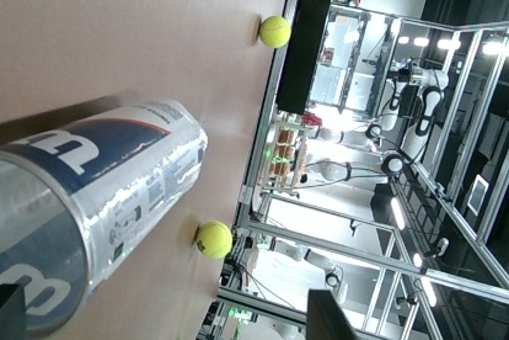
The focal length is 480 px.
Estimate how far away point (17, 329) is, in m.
0.146
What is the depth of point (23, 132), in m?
0.241
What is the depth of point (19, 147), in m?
0.187
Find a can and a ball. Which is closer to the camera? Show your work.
Can: at (43, 212), depth ~ 23.8 cm
Ball: at (213, 237), depth ~ 86.0 cm
Depths: 23.8 < 86.0
Answer: can
